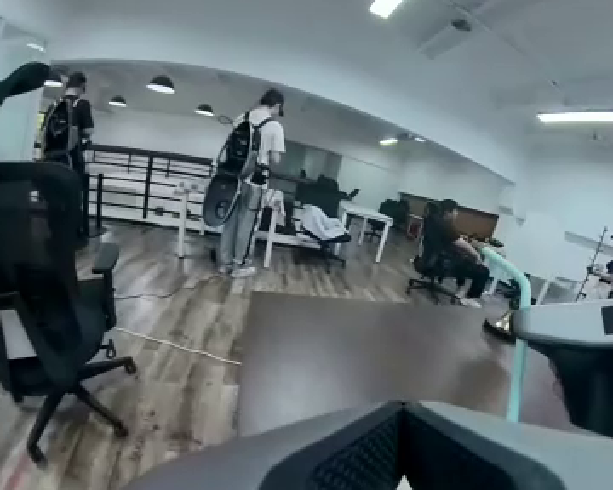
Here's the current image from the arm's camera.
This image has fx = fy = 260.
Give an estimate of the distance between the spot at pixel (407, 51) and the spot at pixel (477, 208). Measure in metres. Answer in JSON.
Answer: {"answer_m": 3.40}
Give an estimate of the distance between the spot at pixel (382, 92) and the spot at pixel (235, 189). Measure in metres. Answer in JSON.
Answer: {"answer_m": 2.58}
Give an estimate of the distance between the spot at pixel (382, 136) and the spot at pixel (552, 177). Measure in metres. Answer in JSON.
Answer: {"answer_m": 3.44}
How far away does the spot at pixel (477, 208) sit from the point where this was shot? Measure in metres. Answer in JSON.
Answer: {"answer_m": 4.64}
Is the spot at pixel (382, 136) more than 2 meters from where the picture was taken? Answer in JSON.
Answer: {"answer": true}
